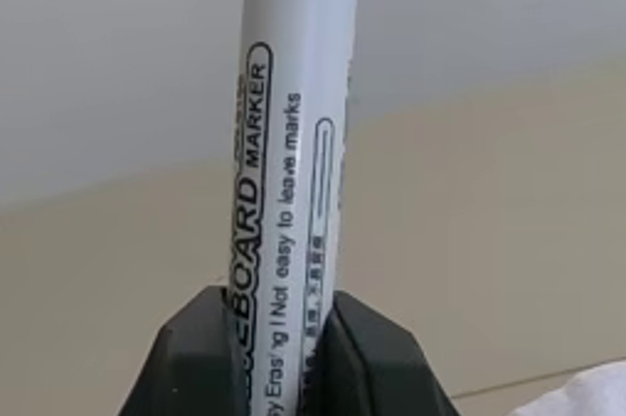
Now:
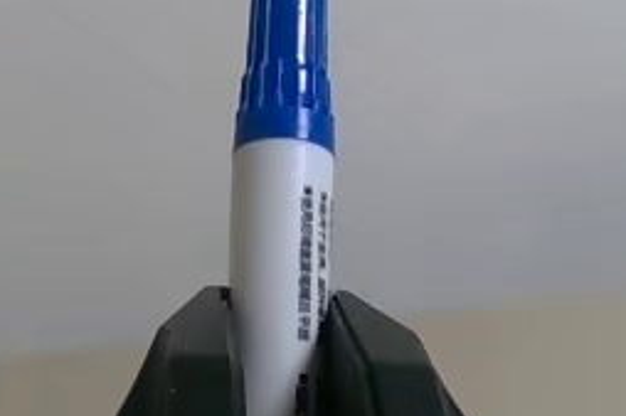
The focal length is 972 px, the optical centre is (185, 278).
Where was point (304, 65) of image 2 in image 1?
moved
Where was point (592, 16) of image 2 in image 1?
out of view
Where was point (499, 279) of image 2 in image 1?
[489, 60]
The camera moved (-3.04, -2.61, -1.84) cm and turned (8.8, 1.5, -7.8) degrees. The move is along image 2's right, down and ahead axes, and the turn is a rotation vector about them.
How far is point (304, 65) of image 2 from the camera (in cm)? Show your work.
Match in image 1: it moved, so can't triangulate
Depth ≈ 12.9 cm
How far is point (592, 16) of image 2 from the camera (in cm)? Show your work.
Match in image 1: out of view, so can't triangulate
Depth ≈ 90.6 cm
